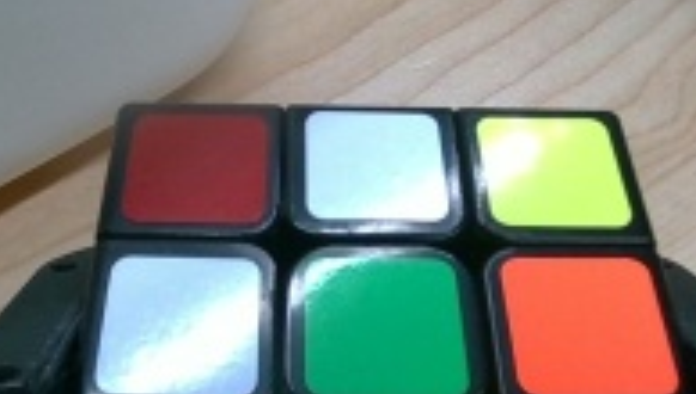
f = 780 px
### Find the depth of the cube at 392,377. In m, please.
0.075 m or so.

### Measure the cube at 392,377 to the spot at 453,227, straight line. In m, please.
0.019 m or so.

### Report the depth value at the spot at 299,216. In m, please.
I'd say 0.084 m.

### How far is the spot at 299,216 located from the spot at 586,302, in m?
My estimate is 0.031 m.

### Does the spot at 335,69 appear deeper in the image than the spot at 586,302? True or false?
true

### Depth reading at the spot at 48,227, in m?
Roughly 0.139 m from the viewpoint.

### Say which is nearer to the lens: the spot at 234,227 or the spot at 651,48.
Pretty sure it's the spot at 234,227.

